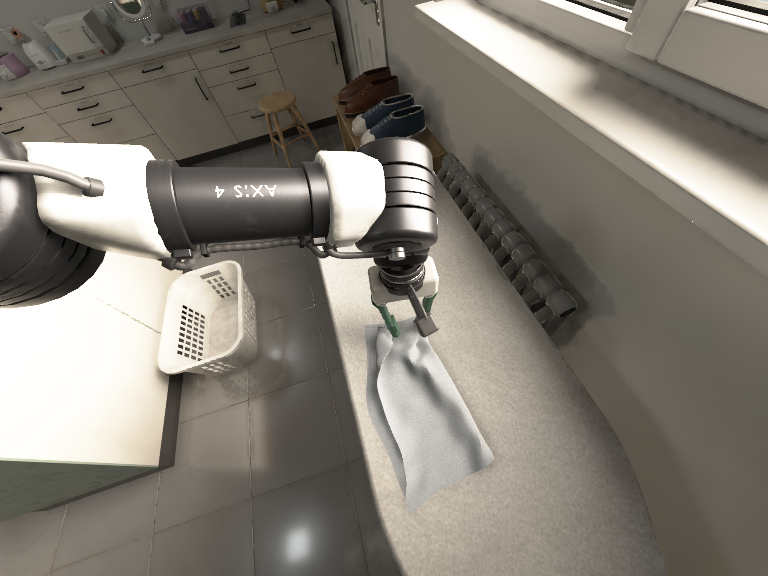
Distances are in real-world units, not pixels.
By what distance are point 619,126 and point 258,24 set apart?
264.0cm

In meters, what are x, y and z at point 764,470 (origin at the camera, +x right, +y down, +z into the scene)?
(0.547, 0.262, 0.417)

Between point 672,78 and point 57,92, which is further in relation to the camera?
point 57,92

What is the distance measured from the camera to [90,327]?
44.11 inches

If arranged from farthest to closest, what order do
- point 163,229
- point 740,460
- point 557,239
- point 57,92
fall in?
point 57,92
point 557,239
point 740,460
point 163,229

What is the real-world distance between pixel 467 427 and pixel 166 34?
3.35m

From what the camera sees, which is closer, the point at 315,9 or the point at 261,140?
the point at 315,9

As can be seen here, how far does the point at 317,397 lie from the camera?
139.0 centimetres

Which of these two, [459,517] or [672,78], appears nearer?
[459,517]

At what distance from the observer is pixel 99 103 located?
7.022 ft

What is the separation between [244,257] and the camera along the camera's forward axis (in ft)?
6.45

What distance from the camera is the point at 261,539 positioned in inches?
44.05

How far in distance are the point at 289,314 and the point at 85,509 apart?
3.840 feet

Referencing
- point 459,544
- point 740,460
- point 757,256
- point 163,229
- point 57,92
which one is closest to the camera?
point 163,229

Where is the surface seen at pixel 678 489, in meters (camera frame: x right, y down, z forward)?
(0.581, 0.398, 0.572)

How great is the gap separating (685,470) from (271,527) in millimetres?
1310

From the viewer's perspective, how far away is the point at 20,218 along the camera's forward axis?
145mm

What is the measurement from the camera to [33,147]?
16.2 centimetres

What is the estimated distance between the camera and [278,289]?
5.835 feet

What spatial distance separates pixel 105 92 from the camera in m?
2.10

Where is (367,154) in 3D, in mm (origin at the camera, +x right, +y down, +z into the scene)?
(-14, -111, 242)

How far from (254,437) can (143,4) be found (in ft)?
9.72

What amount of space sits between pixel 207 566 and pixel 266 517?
248 mm
